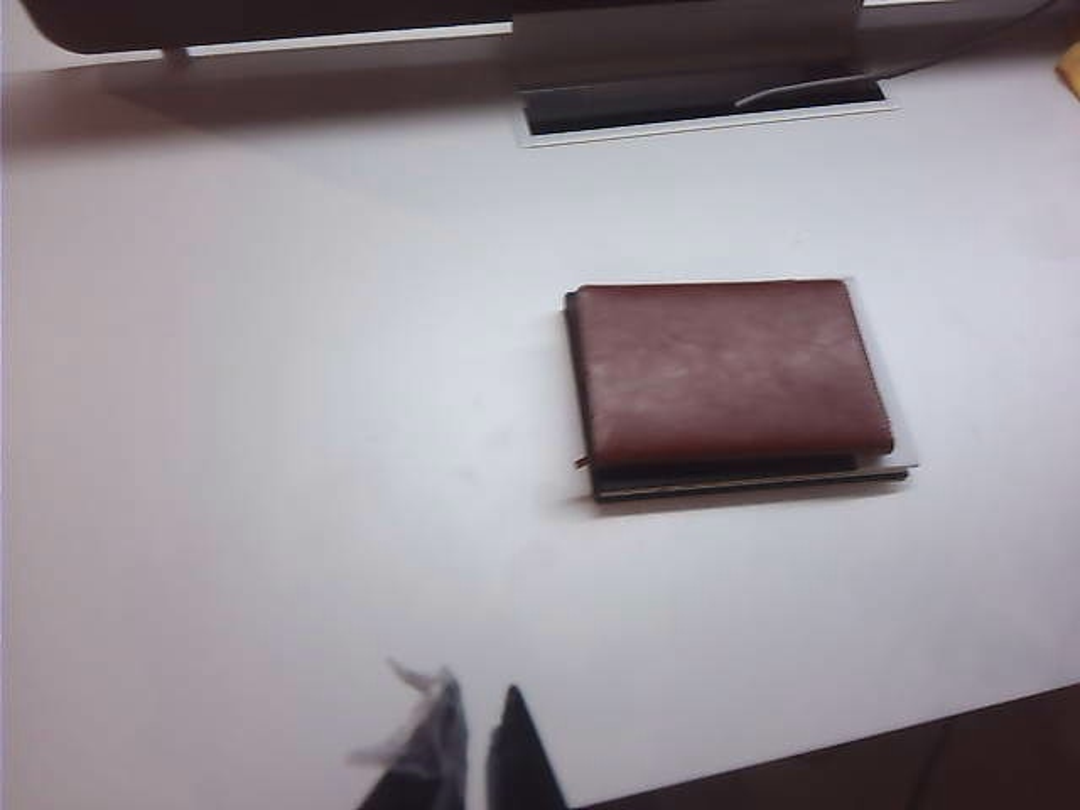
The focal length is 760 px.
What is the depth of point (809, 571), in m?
0.553
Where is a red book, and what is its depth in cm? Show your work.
Pixel: (729, 373)
Opposite edges: (578, 396), (873, 373)
Span in the image = √((873 - 578)² + (396 - 373)²) = 296 px
Real span ≈ 22.3 cm
Distance from the camera = focal length × real span / span in the image = 760 × 22.3 / 296 = 57.3 cm
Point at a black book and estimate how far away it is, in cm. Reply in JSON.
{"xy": [751, 481], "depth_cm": 56.1}
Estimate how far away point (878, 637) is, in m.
0.535
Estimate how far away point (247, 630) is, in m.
0.506
